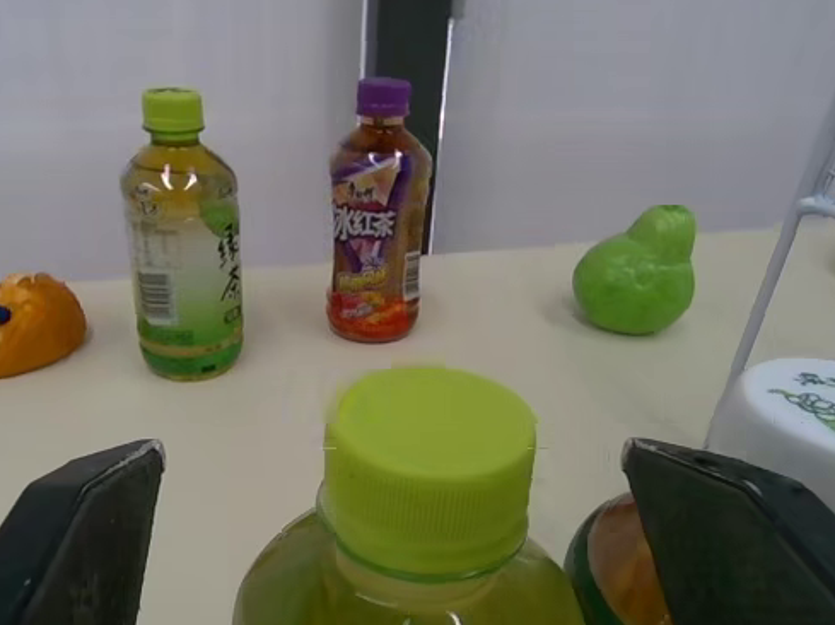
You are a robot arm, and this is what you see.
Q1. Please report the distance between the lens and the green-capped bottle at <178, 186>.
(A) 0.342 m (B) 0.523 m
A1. A

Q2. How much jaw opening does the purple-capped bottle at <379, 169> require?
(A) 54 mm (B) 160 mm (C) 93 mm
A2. A

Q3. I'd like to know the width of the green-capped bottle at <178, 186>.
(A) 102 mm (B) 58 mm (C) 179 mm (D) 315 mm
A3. B

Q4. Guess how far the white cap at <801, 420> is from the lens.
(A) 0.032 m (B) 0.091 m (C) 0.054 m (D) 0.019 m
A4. B

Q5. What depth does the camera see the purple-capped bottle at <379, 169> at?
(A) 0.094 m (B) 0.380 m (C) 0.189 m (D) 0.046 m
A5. B

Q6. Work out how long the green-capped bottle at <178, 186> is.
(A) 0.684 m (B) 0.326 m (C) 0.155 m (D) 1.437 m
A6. C

